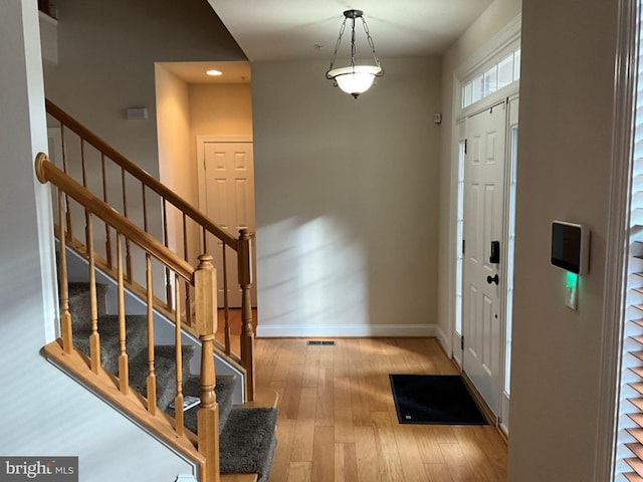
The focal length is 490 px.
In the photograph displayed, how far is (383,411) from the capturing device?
131 inches

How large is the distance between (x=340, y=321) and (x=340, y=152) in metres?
1.66

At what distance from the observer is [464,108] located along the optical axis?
12.7ft

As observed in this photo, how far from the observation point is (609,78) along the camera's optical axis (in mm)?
1275

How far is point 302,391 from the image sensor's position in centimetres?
366

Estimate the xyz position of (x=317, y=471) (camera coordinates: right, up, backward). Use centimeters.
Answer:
(-2, -124, -266)

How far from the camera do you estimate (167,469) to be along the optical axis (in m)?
2.13

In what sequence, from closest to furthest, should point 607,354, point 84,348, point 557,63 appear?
1. point 607,354
2. point 557,63
3. point 84,348

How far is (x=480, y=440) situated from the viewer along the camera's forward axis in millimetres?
2951

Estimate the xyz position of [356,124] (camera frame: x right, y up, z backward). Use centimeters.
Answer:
(32, 110, -461)

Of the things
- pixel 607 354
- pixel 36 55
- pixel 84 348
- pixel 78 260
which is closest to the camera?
pixel 607 354

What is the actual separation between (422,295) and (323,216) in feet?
4.09

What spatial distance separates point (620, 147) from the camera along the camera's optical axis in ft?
4.02

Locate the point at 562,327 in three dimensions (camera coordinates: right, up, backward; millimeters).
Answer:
(775, -280, -1586)

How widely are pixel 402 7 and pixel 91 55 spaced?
2.99m

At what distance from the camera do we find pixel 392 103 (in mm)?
4582

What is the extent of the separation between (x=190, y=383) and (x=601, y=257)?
238 cm

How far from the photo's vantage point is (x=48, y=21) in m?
4.35

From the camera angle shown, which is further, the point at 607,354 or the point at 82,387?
the point at 82,387

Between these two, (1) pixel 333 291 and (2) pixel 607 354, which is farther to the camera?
(1) pixel 333 291

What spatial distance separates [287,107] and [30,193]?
2.90 metres

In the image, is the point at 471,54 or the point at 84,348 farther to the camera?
the point at 471,54

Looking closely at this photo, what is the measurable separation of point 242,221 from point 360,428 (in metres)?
3.33
